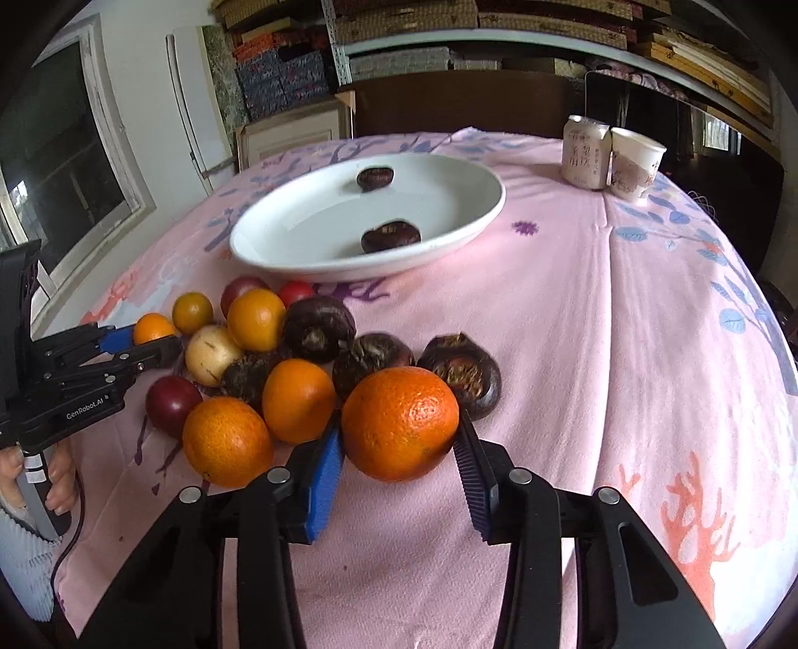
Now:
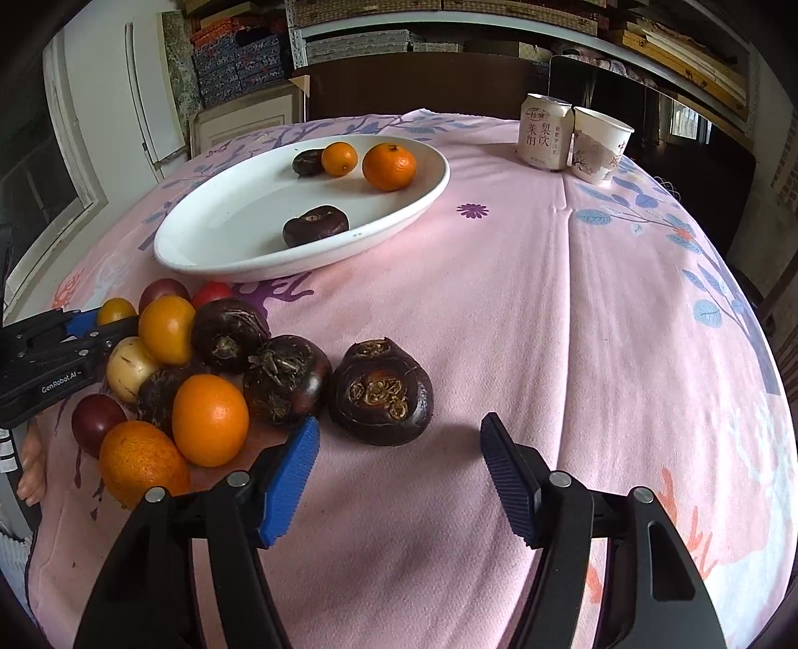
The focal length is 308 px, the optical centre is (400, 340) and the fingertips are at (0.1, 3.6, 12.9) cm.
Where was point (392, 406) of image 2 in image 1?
[470, 386]
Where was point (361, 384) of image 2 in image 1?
[444, 368]
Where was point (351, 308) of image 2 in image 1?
[426, 309]
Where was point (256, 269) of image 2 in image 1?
[337, 271]
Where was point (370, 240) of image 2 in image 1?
[440, 251]
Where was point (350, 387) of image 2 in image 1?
[435, 370]
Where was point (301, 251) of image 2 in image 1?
[380, 258]
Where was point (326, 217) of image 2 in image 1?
[402, 230]
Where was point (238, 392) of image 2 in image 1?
[327, 377]
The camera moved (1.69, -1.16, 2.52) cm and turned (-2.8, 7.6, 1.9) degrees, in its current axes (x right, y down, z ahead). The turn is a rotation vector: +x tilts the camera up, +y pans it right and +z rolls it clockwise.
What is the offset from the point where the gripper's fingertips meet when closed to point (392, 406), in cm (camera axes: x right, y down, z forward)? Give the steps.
In image 1: (470, 386)
Lens distortion: small
With the camera's turn undone = (470, 386) rotated by (2.8, -7.6, -1.9) degrees = (429, 368)
Parallax in y = 368 - 406 = -38 px
Pixels from centre = 368 - 340 = 28 px
Depth = (focal length · move down - pixels from centre · move ahead) / parallax = (308 · (-1.16) - 28 · 2.52) / (-38) = (-357.28 - 70.56) / (-38) = -427.84 / (-38) = 11.3 cm
Right of the camera = (x - centre x) · depth / focal length = (392 - 400) · 11.3 / 308 = -0.3 cm
Down from the camera = (y - centre y) · depth / focal length = (406 - 340) · 11.3 / 308 = 2.4 cm
From the fingertips = (right, down, depth) - fingertips = (-0.3, 2.4, 11.3) - (0.1, 3.6, 12.9) = (-0.4, -1.2, -1.6) cm
Is that point where the fingertips would close? maybe
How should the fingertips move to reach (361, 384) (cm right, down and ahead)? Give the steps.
In image 1: (444, 368)
Lens distortion: small
With the camera's turn undone = (444, 368) rotated by (2.8, -7.6, -1.9) degrees = (403, 352)
Parallax in x = 403 - 361 = 42 px
Pixels from centre = 403 - 400 = 3 px
Depth = (focal length · move right - pixels from centre · move ahead) / parallax = (308 · 1.69 - 3 · 2.52) / 42 = (520.52 - 7.56) / 42 = 512.96 / 42 = 12.2 cm
Right of the camera = (x - centre x) · depth / focal length = (361 - 400) · 12.2 / 308 = -1.5 cm
Down from the camera = (y - centre y) · depth / focal length = (384 - 340) · 12.2 / 308 = 1.7 cm
From the fingertips = (right, down, depth) - fingertips = (-1.5, 1.7, 12.2) - (0.1, 3.6, 12.9) = (-1.6, -1.9, -0.7) cm
Is that point where the fingertips would close? no
